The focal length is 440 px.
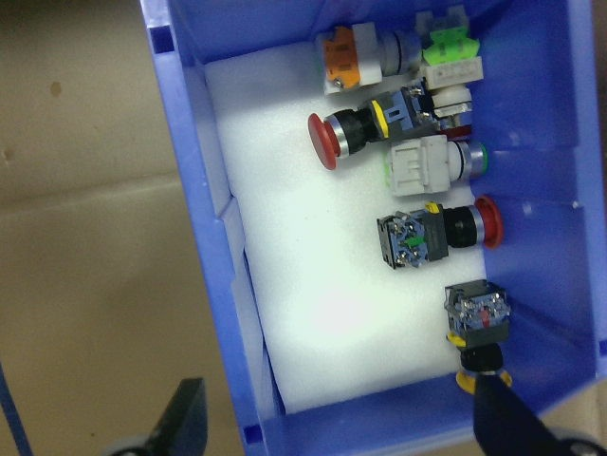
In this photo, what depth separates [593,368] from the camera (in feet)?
0.824

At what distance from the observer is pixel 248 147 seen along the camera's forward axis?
0.309 metres

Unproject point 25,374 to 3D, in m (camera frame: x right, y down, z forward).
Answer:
(-0.210, 0.110, 0.325)

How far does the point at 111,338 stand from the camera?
12.88 inches

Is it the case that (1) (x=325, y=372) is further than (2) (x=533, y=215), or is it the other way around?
(1) (x=325, y=372)

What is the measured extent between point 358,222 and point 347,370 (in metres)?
0.119

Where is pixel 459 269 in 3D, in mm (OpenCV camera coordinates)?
(120, 33, 346)

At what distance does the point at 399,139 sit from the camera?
0.947ft

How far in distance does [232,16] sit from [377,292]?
21.5cm

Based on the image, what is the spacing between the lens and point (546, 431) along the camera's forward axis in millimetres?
111

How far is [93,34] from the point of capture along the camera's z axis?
29.6cm

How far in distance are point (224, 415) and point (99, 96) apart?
0.834 feet

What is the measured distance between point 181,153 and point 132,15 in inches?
5.93

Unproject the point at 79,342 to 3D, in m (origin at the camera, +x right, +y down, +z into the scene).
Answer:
(-0.169, 0.085, 0.325)

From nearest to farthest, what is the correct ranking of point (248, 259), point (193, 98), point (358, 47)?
1. point (193, 98)
2. point (358, 47)
3. point (248, 259)

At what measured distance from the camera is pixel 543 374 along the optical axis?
0.282 m

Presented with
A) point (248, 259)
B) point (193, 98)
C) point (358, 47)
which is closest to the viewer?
point (193, 98)

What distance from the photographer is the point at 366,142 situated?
0.289 meters

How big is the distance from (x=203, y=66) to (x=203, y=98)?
0.048m

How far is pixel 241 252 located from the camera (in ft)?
0.923

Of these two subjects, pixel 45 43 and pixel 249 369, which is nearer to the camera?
pixel 249 369

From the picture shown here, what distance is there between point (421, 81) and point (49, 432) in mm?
372

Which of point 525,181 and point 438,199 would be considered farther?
point 438,199
